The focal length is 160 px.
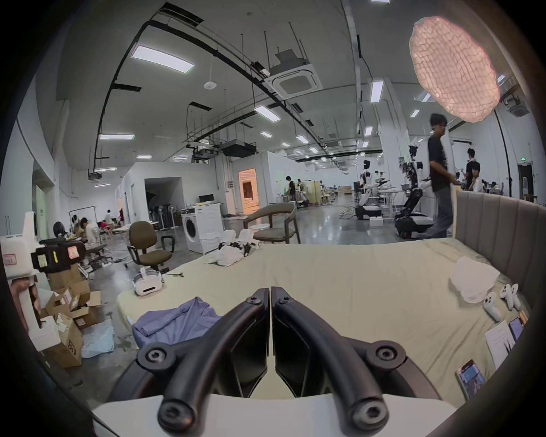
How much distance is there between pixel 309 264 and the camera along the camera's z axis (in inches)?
35.00

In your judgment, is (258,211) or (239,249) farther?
(258,211)

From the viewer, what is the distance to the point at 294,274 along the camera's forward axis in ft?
2.621

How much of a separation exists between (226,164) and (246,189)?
1.751 meters

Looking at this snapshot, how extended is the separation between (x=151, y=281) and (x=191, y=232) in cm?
229.0

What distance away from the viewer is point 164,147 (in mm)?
7266

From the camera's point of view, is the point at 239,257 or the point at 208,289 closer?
the point at 208,289

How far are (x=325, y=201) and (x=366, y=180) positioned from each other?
3961mm

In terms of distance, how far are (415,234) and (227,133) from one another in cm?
850.5

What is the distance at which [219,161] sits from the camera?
25.509 ft

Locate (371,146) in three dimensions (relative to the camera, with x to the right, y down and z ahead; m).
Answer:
(4.950, -3.668, 6.653)

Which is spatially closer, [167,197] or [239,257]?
[239,257]

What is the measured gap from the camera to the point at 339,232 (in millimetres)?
3232

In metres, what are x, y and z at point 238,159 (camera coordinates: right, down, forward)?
(-1.794, -3.061, 7.855)

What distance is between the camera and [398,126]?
13.479 ft

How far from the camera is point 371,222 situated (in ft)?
10.329

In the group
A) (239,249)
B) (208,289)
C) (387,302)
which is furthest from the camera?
(239,249)

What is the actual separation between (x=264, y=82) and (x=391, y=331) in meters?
4.945

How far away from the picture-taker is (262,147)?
312.09 inches

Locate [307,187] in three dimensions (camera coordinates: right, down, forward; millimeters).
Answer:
(1645, -1516, 7562)

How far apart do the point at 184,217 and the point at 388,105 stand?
749.9 cm

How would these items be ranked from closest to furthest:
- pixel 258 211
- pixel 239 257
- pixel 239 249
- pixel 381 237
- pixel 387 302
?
1. pixel 387 302
2. pixel 239 257
3. pixel 239 249
4. pixel 258 211
5. pixel 381 237

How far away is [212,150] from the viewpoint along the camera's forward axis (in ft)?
24.152
